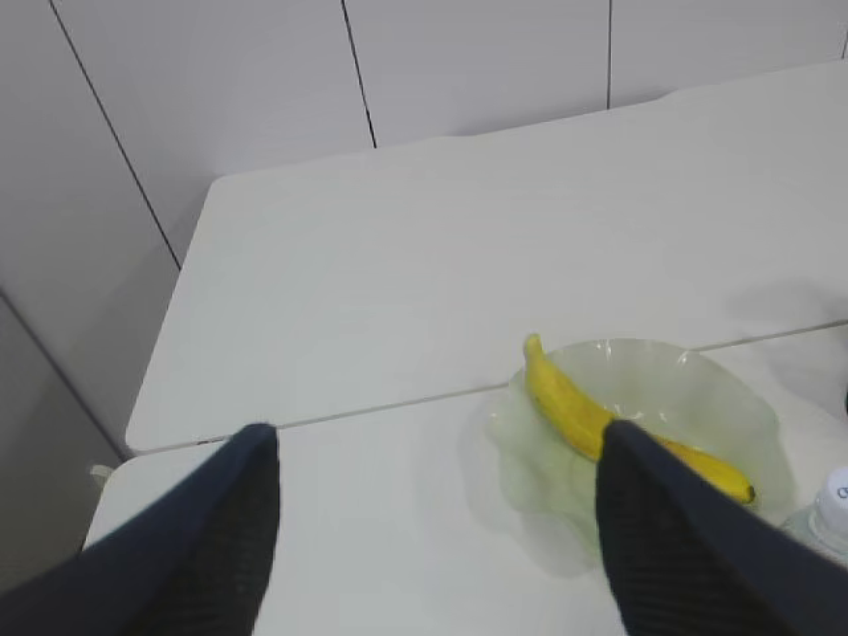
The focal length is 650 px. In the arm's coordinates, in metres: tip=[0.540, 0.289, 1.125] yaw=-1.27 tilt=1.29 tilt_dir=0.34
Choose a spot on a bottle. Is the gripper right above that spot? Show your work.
Bottle: pixel (819, 524)
Spot straight below the gripper: below the image
Error right in the image ≈ 0.164 m
Error up in the image ≈ 0.111 m
Image right, in the arm's axes = (cos(yaw), sin(yaw)) = (cos(-1.27), sin(-1.27)) = (0.296, -0.955)
Image up, in the arm's axes = (-sin(yaw), cos(yaw)) = (0.955, 0.296)
Move = error right × image right + error up × image up = 0.164 × (0.296, -0.955) + 0.111 × (0.955, 0.296) = (0.155, -0.124) m
New position = tip + move = (0.540, 0.289) + (0.155, -0.124) = (0.695, 0.165) m
Distance to move = √(0.155² + (-0.124)²) = 0.198 m
Lined up (within 0.02 m)? 0.198 ≥ 0.02, so no
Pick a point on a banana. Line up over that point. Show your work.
Banana: pixel (581, 420)
Spot straight below the gripper: below the image
Error right in the image ≈ 0.088 m
Error up in the image ≈ 0.294 m
Image right, in the arm's axes = (cos(yaw), sin(yaw)) = (cos(-1.27), sin(-1.27)) = (0.296, -0.955)
Image up, in the arm's axes = (-sin(yaw), cos(yaw)) = (0.955, 0.296)
Move = error right × image right + error up × image up = 0.088 × (0.296, -0.955) + 0.294 × (0.955, 0.296) = (0.307, 0.003) m
New position = tip + move = (0.540, 0.289) + (0.307, 0.003) = (0.847, 0.292) m
Distance to move = √(0.307² + 0.003²) = 0.307 m
Lined up before the move (within 0.02 m)? 0.307 ≥ 0.02, so no
